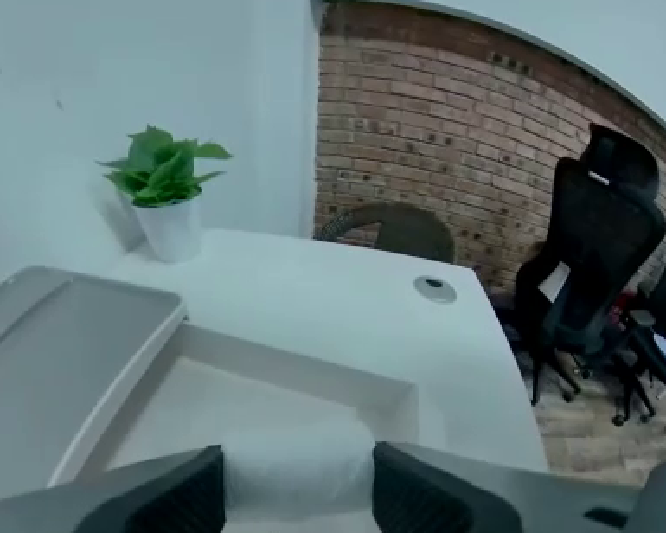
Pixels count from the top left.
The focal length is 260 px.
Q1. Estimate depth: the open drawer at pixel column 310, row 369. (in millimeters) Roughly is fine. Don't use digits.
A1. one hundred ninety millimetres

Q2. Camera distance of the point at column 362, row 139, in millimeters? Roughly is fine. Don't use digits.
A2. one thousand two hundred millimetres

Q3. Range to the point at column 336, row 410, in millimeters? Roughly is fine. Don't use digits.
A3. one hundred ninety-seven millimetres

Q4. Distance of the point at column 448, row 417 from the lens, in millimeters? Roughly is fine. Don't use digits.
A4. two hundred twenty-two millimetres

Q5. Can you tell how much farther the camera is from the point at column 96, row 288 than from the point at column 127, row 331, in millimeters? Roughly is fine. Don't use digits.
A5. thirty-six millimetres

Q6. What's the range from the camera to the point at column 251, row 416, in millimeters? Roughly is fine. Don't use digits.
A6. one hundred eighty-one millimetres

